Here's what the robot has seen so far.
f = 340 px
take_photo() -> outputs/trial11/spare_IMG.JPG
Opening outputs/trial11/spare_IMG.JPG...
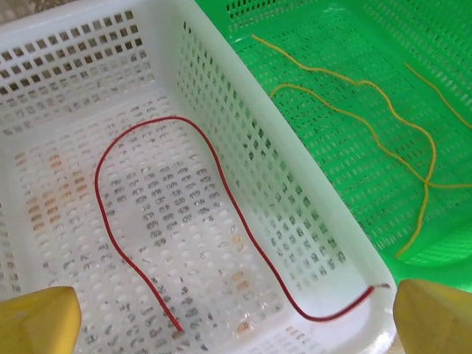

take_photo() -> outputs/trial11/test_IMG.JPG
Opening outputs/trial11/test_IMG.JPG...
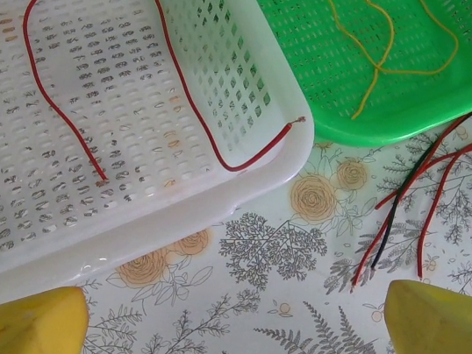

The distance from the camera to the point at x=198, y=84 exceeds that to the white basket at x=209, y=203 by 11.4 cm.
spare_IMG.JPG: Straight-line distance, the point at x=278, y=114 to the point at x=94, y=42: 20.3 cm.
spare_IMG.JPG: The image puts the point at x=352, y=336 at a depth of 18.6 cm.
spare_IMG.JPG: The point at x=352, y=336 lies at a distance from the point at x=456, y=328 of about 12.9 cm.
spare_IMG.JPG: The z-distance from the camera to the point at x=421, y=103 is 37.7 cm.
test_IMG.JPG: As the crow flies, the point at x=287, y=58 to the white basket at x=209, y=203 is 20.2 cm.
